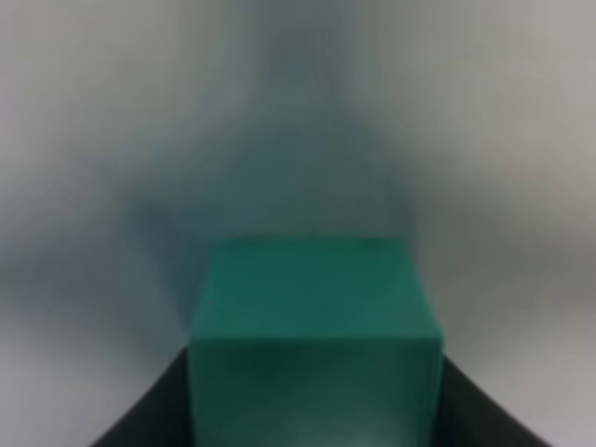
Work out how far the teal cube at (x=313, y=327) is from the surface at (x=542, y=139). Give it in cm. Number only.
6.6
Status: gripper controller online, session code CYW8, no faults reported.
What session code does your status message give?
CYW8
Given the surface at (x=346, y=128) and the teal cube at (x=313, y=327), return the one closer to the camera.
teal cube at (x=313, y=327)
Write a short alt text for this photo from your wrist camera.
A close-up of a green block at a gripper's dark fingers, above a blurry pale surface.
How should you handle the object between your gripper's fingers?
Grip it evenly on its two opposite flat sides and keep it level as you move.
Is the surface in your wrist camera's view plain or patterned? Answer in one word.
Plain
